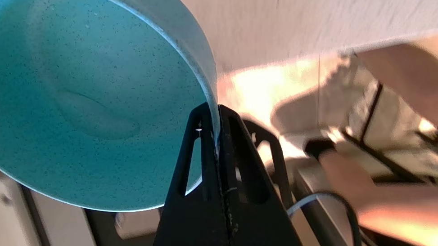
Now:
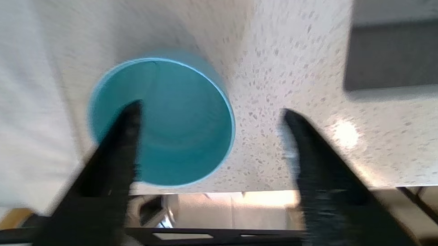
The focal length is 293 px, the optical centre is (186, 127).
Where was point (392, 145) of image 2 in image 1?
[272, 19]
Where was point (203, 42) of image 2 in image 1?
out of view
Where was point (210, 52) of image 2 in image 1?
out of view
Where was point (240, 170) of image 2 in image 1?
hidden
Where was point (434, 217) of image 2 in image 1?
[380, 158]
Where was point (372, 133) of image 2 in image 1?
[252, 8]
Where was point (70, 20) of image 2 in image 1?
out of view
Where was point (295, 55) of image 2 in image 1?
out of view
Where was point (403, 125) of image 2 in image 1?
out of view
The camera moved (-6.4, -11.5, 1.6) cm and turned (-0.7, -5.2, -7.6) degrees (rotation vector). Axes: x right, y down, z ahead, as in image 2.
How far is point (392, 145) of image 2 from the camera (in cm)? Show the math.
Match in image 1: (272, 19)
Lens distortion: small
Without the rotation = (272, 19) rotated by (0.7, 5.2, 7.6) degrees = (317, 26)
Disparity in y = 26 - 145 = -119 px
Pixels from centre = 26 - 127 = -101 px
Depth = (focal length * move down - pixels from centre * move ahead) / disparity = (293 * (-11.5) - (-101) * 1.6) / (-119) = (-3369.5 - (-161.6)) / (-119) = -3207.9 / (-119) = 27.0 cm
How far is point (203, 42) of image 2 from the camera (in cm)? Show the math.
Match in image 1: out of view, so can't triangulate
Depth by eye: about 23.5 cm
